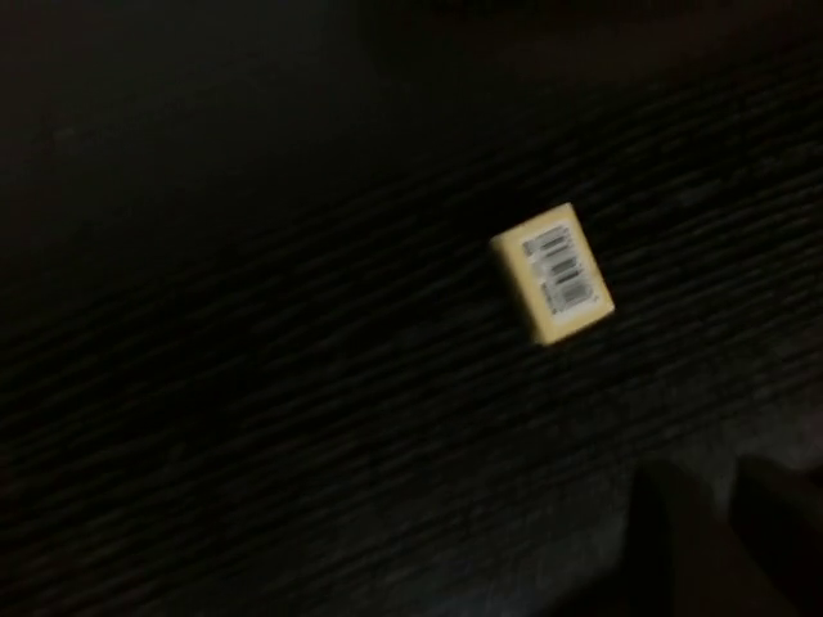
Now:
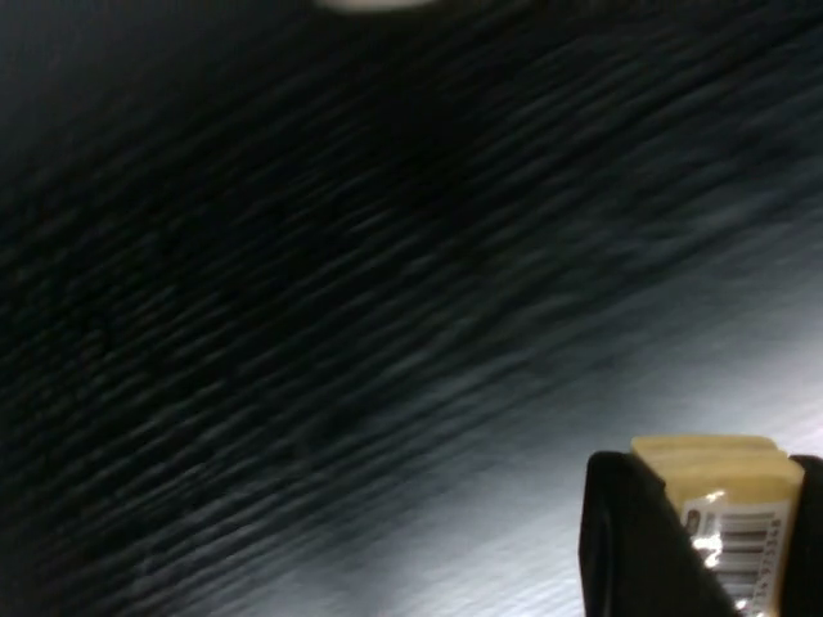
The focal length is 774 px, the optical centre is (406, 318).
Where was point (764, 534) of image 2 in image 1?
moved
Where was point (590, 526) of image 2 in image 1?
on the gripper
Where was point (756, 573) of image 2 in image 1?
moved
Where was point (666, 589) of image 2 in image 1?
on the gripper
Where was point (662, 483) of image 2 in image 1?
on the gripper
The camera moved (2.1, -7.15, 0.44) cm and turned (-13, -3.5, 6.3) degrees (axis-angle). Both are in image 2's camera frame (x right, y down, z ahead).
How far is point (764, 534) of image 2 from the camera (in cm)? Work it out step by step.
In image 1: it moved, so can't triangulate
Depth by eye ≈ 10.8 cm
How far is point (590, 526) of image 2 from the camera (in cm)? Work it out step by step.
In image 1: it moves with the camera, so can't triangulate
Depth by eye ≈ 11.0 cm
